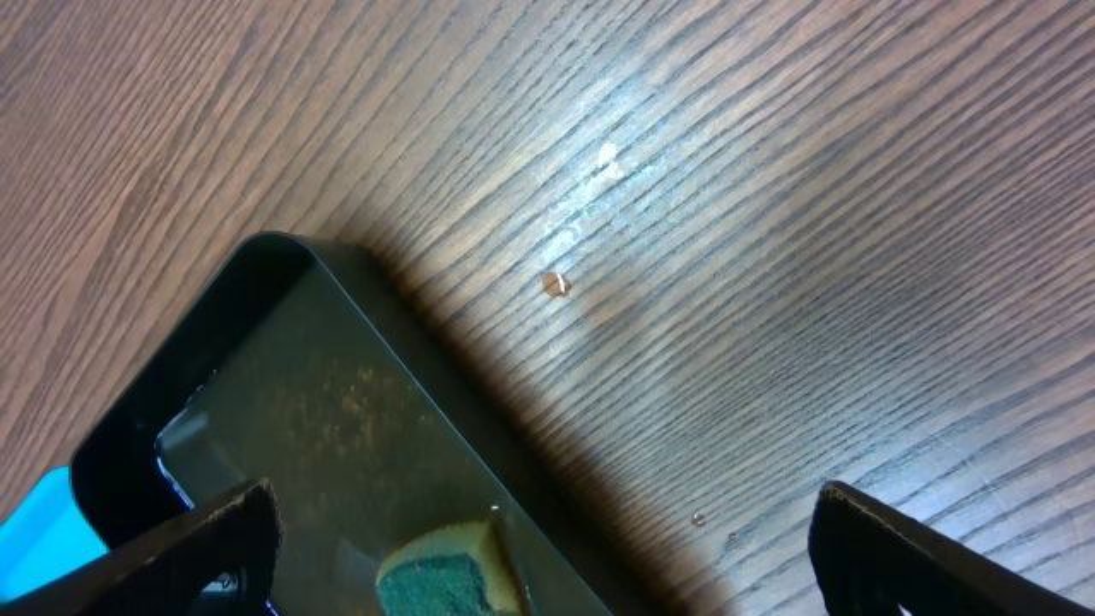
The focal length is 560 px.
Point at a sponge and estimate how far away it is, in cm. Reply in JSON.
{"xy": [442, 575], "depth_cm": 22.1}
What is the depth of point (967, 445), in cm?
18.5
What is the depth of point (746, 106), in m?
0.185
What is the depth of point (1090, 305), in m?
0.168
